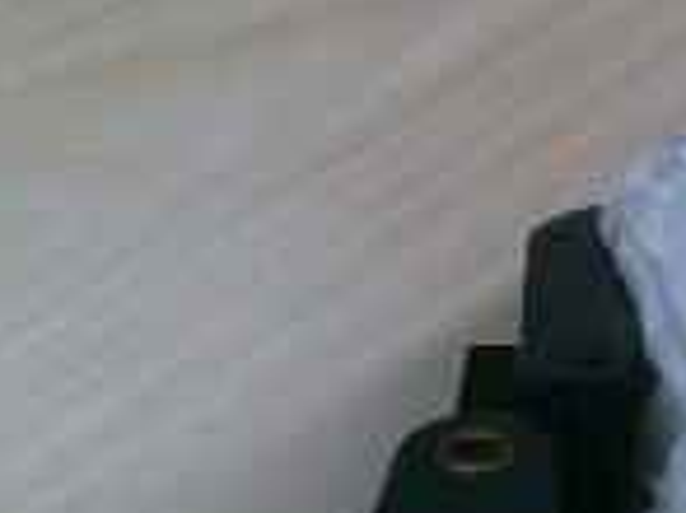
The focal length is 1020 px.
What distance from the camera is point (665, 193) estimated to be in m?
0.100

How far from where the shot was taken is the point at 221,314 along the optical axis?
0.150 meters

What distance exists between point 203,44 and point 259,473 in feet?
0.240

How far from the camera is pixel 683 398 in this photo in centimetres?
8.4

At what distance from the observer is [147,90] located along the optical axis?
0.561 ft

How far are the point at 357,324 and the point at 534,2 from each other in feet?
0.211

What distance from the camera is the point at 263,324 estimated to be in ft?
0.486

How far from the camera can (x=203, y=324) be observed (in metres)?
0.150

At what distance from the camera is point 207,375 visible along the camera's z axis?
14.6cm

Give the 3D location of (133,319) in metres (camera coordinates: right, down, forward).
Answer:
(-0.028, 0.009, 0.152)

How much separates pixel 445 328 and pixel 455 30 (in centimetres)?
5.4

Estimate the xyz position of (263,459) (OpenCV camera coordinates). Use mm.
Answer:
(-10, 27, 139)

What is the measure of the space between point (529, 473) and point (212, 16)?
0.409 feet

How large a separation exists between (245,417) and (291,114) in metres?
0.049

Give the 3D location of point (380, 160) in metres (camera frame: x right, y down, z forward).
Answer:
(0.006, -0.015, 0.158)

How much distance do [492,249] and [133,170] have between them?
0.056 m

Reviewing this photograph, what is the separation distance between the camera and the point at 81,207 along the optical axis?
0.162 meters

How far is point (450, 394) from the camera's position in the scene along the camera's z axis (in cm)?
13.8
